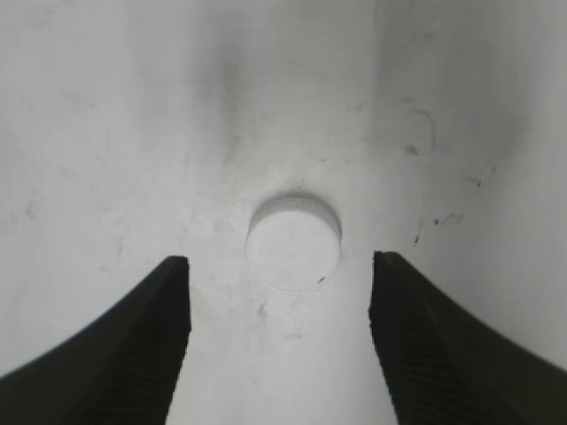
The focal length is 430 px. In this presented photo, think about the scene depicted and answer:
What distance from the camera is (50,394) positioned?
0.062 metres

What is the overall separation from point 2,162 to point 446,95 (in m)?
0.174

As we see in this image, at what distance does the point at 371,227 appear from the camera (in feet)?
0.584

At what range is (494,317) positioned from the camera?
18.9 centimetres

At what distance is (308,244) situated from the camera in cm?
17.2

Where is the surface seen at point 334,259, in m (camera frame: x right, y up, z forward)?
(0.020, -0.026, 0.174)

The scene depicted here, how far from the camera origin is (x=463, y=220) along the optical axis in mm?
174

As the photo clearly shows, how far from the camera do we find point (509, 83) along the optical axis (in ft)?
0.507

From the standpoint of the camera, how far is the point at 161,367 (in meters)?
0.097

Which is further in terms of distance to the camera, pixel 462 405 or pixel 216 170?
pixel 216 170

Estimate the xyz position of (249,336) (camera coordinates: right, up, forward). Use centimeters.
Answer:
(-1.7, -6.5, 20.1)

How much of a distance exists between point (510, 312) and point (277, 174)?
0.381 feet

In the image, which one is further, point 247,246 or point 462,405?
point 247,246

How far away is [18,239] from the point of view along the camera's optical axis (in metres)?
0.188

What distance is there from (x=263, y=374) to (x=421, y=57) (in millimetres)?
156

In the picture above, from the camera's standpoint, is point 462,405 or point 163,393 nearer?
point 462,405

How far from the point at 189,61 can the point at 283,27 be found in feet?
0.118
